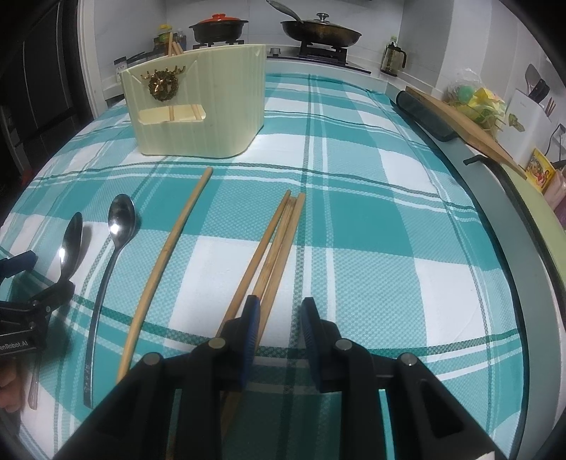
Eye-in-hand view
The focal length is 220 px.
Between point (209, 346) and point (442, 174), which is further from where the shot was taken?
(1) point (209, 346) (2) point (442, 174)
2
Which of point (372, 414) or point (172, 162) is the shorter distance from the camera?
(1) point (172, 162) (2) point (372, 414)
2
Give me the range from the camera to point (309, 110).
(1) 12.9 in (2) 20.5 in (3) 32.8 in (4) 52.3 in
1
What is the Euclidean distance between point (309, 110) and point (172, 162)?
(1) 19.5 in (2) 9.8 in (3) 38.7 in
2
